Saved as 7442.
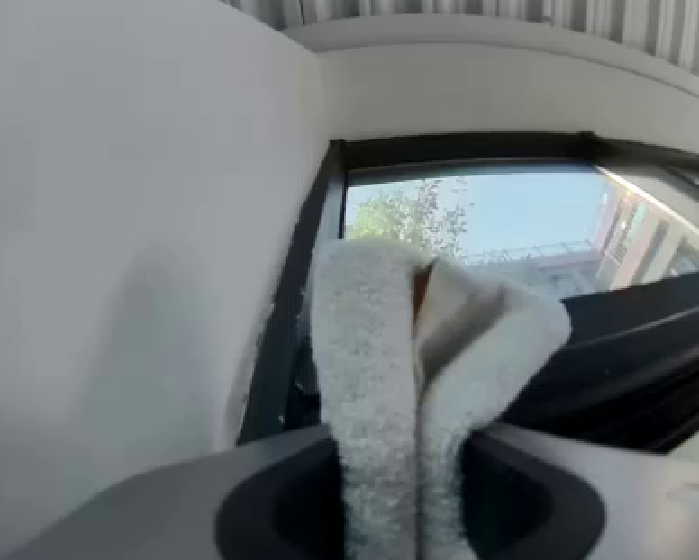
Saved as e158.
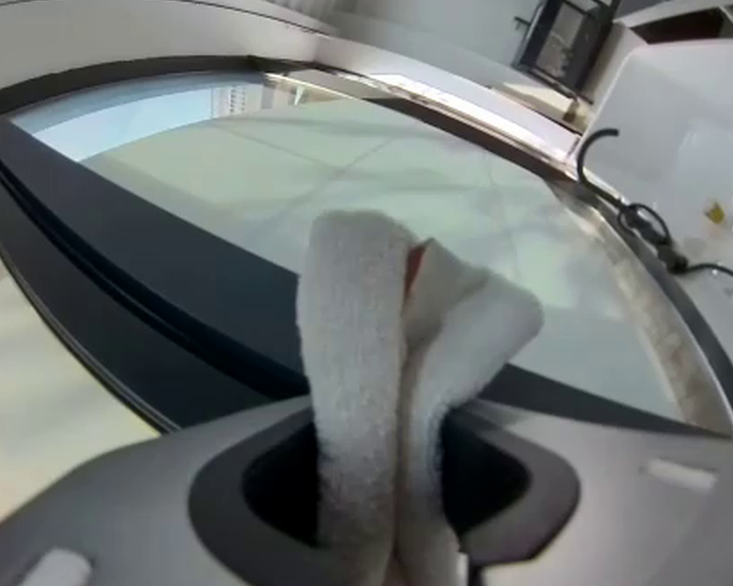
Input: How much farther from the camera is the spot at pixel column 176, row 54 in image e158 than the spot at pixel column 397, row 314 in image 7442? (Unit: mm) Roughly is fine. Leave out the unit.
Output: 850
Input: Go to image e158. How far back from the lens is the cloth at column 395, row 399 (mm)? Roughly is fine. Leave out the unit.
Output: 80
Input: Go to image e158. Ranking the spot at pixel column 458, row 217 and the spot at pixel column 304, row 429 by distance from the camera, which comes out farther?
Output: spot at pixel column 458, row 217
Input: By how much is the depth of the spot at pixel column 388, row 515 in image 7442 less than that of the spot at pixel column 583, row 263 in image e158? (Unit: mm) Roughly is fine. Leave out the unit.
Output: 525
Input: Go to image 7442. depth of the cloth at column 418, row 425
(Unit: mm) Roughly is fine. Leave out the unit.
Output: 79
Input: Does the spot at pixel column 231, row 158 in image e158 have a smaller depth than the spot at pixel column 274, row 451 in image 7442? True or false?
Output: false
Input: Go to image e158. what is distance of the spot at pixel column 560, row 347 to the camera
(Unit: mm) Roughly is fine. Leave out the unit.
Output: 348
